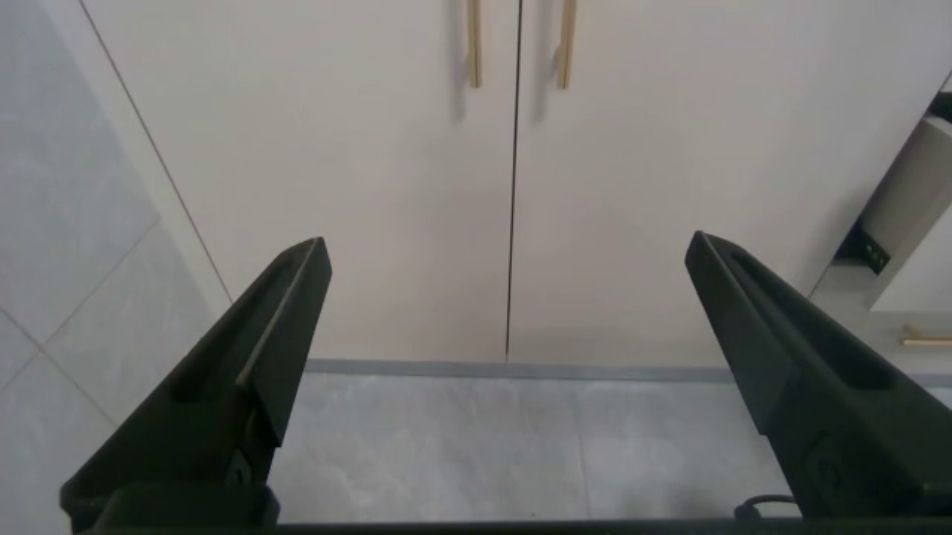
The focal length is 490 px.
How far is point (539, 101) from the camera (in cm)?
46.4
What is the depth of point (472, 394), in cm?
84.7
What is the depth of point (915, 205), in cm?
49.3
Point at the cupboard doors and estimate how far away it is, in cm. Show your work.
Location: (671, 149)
Edge pixels: (516, 183), (878, 183)
Size in the image = 878 - 516 = 362 px
Physical size: about 39.1 cm
Distance = focal length * physical size / size in the image = 490 * 39.1 / 362 = 52.9 cm
